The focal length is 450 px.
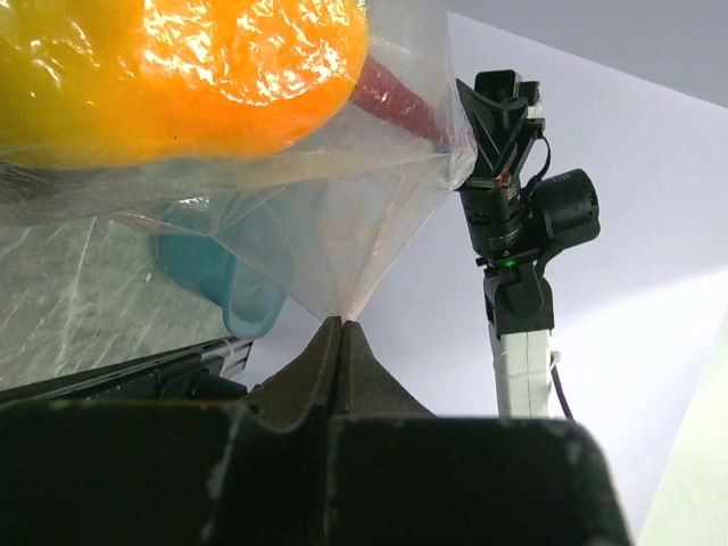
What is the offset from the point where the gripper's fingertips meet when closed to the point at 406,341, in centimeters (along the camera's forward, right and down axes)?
(68.7, 8.9, 10.6)

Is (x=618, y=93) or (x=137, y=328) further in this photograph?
(x=618, y=93)

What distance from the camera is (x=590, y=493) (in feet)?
0.10

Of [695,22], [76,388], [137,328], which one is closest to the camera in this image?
[76,388]

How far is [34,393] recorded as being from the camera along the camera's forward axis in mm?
265

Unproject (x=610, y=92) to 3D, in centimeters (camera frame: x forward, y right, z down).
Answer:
(84.4, 47.5, -35.1)

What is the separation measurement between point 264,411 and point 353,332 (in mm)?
57

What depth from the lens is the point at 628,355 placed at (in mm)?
817

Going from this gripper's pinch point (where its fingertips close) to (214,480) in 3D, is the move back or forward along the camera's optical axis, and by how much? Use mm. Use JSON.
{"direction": "back", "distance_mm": 117}

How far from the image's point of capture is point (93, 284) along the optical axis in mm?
287

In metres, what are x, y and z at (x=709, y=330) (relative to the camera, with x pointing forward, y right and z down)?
(0.815, 0.643, 0.101)

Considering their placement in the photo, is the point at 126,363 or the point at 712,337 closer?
the point at 126,363

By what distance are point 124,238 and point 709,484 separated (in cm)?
103.3

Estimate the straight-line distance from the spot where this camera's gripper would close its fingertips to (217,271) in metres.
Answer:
0.21

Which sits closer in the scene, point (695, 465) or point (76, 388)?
point (76, 388)

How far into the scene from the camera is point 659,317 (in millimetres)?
817

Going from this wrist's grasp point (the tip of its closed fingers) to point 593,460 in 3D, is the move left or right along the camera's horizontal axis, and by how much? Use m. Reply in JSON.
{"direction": "right", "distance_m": 0.022}

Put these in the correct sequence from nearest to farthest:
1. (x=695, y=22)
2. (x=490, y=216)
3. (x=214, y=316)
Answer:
(x=490, y=216), (x=214, y=316), (x=695, y=22)

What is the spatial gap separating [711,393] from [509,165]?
2.480 ft

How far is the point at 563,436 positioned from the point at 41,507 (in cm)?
3.6

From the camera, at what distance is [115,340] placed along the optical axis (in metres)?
0.34

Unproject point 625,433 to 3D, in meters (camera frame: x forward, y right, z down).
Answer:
(0.816, 0.486, 0.293)

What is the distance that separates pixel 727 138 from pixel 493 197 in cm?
73.2

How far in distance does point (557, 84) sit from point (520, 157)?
23.35 inches

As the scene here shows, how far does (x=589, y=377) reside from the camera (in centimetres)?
81.8

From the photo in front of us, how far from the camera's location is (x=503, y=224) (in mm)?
410

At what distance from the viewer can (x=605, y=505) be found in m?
0.03
